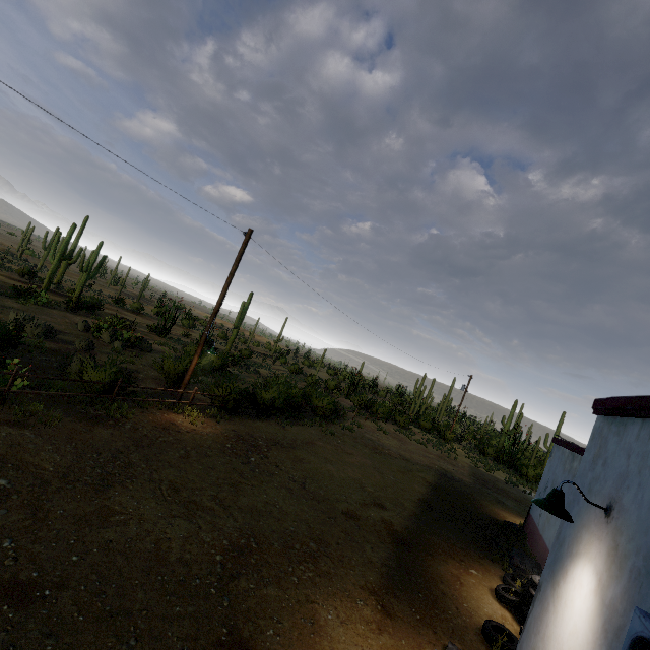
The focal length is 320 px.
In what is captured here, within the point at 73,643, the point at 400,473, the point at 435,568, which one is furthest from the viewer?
the point at 400,473

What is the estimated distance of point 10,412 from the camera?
803 cm

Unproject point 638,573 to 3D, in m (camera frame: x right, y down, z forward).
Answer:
(2.89, 2.29, 3.00)

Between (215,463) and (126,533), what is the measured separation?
3.72 m

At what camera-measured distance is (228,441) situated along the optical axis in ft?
36.4

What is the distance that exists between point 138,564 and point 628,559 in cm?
630

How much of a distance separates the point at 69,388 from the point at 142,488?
21.0 ft

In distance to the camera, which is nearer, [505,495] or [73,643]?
[73,643]

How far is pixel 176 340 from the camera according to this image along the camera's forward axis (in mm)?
36406

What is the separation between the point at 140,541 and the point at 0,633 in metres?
2.00

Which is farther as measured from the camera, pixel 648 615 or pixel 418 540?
pixel 418 540

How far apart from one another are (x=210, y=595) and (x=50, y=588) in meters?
2.09

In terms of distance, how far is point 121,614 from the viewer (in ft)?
13.7

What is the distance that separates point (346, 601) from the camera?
5.94 meters

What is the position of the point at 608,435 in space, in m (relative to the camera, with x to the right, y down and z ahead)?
(4.11, 1.60, 4.71)

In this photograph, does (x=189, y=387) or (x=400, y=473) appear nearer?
(x=400, y=473)

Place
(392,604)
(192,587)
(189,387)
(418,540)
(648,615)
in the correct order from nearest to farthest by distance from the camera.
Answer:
(648,615) < (192,587) < (392,604) < (418,540) < (189,387)

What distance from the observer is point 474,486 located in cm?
1920

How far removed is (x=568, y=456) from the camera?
11.8 meters

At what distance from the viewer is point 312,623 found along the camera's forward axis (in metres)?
5.22

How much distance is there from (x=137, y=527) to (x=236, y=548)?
1.79m

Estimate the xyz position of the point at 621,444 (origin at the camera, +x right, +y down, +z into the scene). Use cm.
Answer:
(386, 156, 424)

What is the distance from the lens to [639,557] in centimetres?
307
